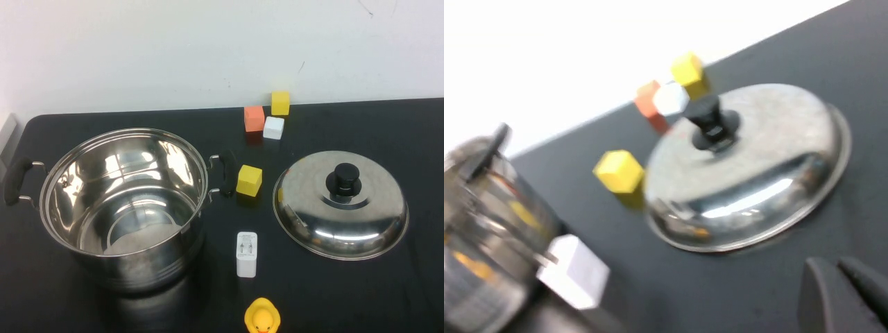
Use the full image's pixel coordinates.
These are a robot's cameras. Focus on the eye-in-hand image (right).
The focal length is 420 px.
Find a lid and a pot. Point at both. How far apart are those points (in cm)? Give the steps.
Lid: at (756, 159), depth ≈ 37.0 cm
Pot: at (485, 209), depth ≈ 41.4 cm
Gap across the image ≈ 25.9 cm
Depth gap = 41.4 - 37.0 = 4.4 cm
Straight-line distance = sqrt(gap across the image^2 + depth gap^2) = sqrt(25.9^2 + 4.4^2) = 26.3 cm
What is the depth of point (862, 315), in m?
0.085
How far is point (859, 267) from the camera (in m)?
0.109
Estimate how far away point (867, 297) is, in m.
0.095
